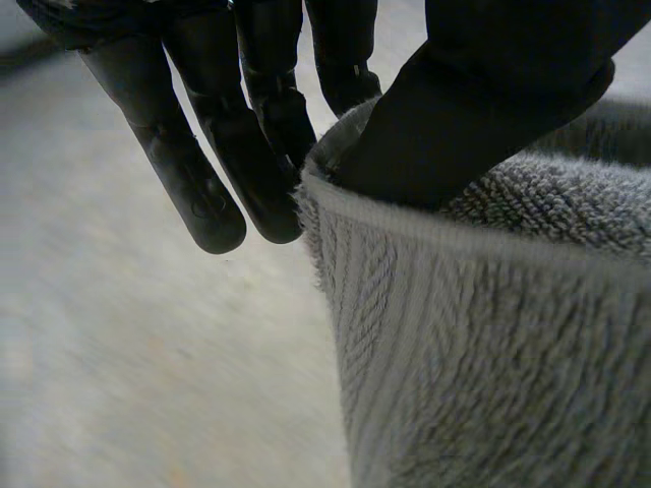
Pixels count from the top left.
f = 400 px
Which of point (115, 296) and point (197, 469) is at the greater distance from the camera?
Point (115, 296)

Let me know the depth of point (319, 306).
Around 23.8 inches

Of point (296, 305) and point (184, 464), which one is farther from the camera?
Point (296, 305)

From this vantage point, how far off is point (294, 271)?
Around 25.4 inches

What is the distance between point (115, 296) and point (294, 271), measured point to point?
Around 11.5 inches

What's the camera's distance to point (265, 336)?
Around 23.5 inches

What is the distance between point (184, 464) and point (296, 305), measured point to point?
Around 10.2 inches

